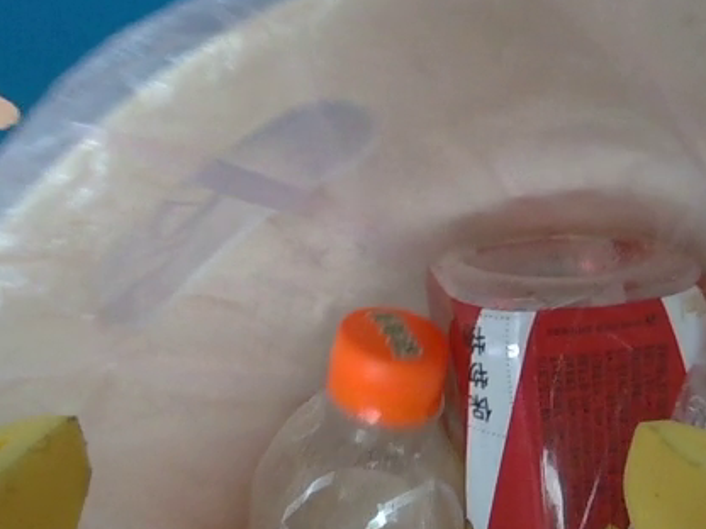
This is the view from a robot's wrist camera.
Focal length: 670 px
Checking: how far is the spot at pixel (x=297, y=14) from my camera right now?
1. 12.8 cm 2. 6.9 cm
1. 12.8 cm
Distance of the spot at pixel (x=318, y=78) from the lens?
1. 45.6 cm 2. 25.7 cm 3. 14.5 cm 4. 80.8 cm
3. 14.5 cm
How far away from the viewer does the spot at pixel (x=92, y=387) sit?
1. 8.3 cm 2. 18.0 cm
2. 18.0 cm
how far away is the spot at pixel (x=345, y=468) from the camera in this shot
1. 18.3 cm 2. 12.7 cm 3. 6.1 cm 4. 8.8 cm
1. 18.3 cm
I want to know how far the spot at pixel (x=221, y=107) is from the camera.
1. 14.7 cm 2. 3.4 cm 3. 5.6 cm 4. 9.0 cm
1. 14.7 cm
